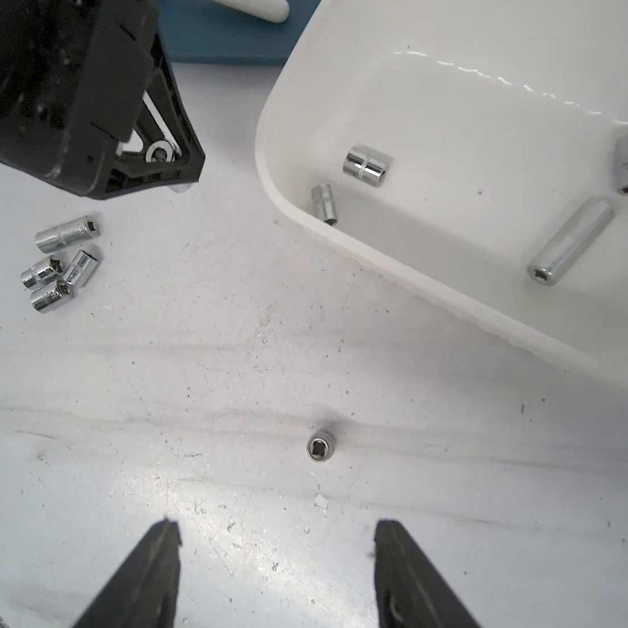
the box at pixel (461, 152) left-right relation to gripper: right
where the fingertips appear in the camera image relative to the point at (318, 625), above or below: above
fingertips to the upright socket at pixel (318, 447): 13.3 cm
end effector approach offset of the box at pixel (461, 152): 20.6 cm
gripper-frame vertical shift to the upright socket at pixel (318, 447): 7.4 cm down
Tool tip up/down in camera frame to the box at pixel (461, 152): up
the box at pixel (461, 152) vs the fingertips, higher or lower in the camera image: higher
